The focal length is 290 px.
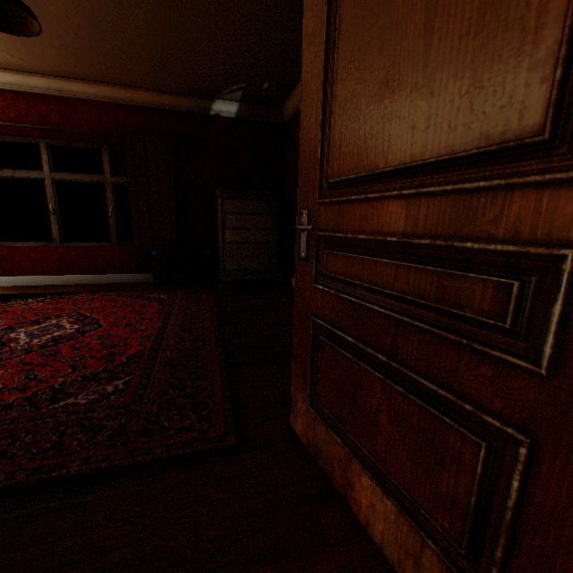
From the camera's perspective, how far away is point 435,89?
28.0 inches

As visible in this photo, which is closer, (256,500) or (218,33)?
(256,500)

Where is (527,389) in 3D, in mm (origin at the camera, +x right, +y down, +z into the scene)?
(495, 212, 587)

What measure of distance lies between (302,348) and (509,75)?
1214 mm

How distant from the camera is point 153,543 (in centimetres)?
103

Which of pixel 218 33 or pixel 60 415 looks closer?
pixel 60 415

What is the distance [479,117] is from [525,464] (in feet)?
2.44

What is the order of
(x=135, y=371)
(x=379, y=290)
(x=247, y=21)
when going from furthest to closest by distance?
1. (x=247, y=21)
2. (x=135, y=371)
3. (x=379, y=290)

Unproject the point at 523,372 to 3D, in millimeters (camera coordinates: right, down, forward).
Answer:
(490, 179, 592)

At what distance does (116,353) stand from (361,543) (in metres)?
2.21

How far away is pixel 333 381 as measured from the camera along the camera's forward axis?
3.98ft

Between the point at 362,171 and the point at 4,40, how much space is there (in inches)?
201

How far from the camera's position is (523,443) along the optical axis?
590 mm

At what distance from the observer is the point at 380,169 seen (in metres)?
0.89

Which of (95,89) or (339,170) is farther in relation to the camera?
(95,89)

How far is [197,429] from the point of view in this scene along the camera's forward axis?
1.55 meters

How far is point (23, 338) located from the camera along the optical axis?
8.71 feet

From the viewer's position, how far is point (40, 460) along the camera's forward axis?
1330 millimetres

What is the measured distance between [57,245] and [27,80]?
2.46 metres

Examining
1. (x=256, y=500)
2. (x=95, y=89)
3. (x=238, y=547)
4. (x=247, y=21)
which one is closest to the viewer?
(x=238, y=547)

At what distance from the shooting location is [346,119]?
3.33 feet

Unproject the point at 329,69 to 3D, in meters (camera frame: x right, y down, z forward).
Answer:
(0.17, -0.83, 1.10)

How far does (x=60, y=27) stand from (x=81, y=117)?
1.59 meters
